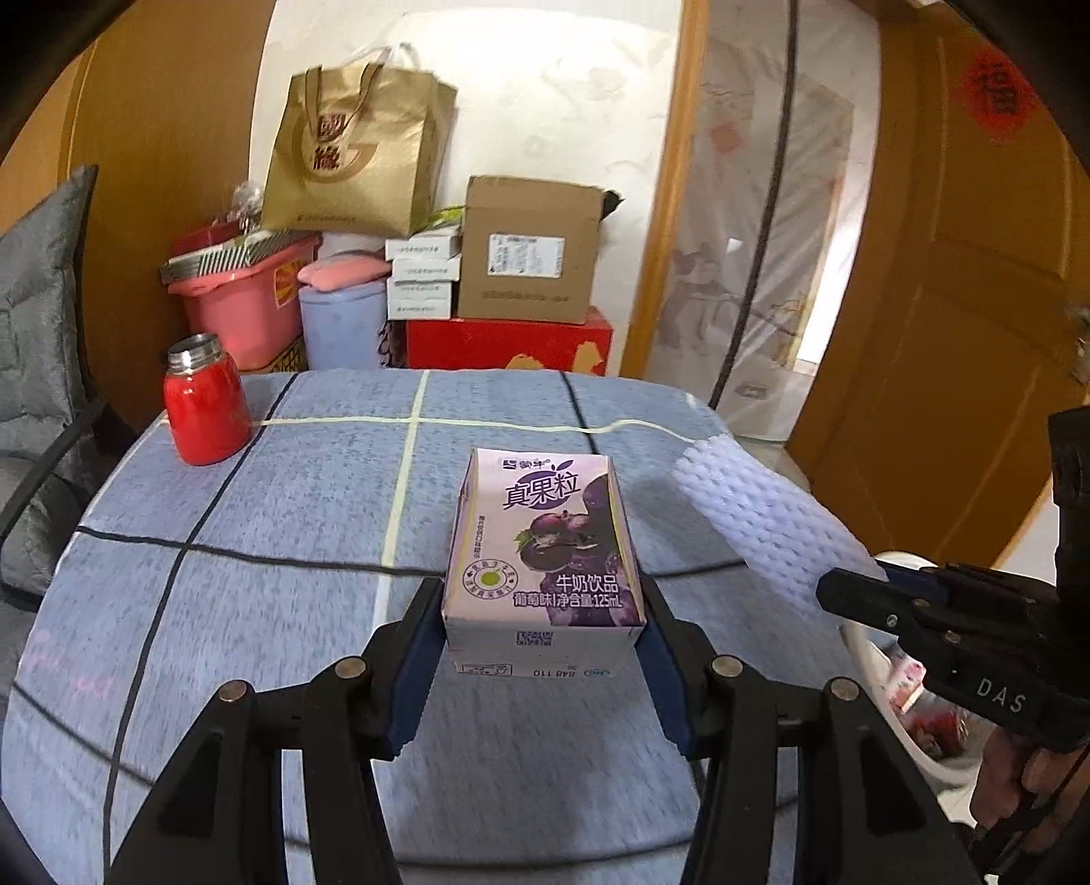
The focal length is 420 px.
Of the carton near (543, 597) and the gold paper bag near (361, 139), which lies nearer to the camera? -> The carton.
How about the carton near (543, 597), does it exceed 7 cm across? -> Nope.
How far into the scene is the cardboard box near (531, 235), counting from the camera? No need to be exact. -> 64 cm.
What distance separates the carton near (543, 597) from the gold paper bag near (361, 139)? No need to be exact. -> 71 cm.
